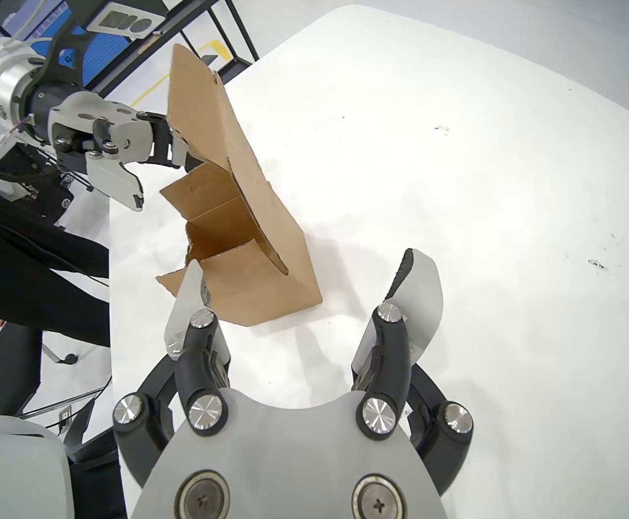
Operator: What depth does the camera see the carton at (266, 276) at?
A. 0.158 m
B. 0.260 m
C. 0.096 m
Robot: A
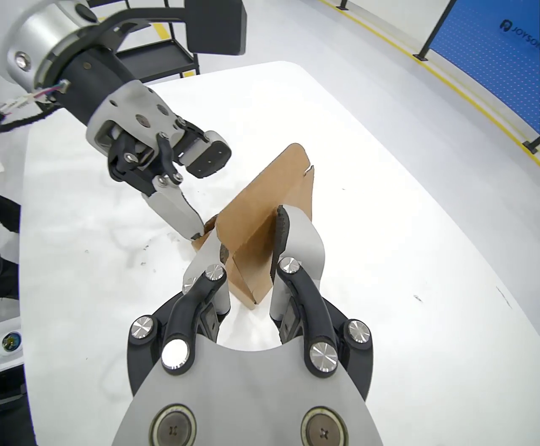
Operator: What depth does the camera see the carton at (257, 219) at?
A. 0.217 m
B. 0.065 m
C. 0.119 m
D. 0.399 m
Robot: C
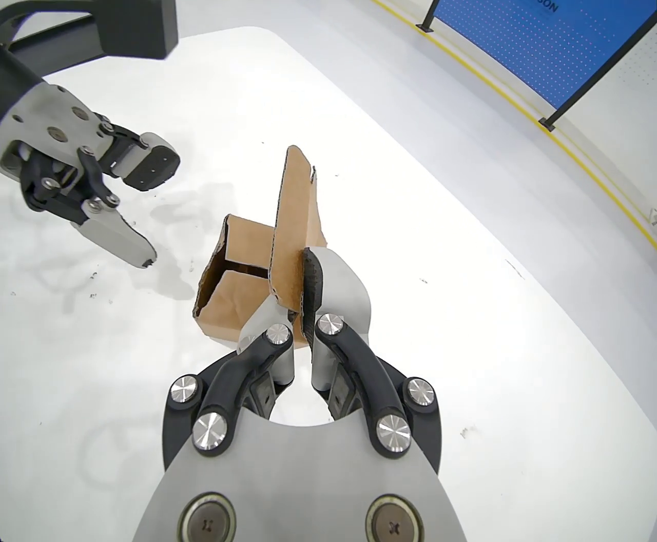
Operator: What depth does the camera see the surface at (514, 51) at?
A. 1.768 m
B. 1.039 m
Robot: A
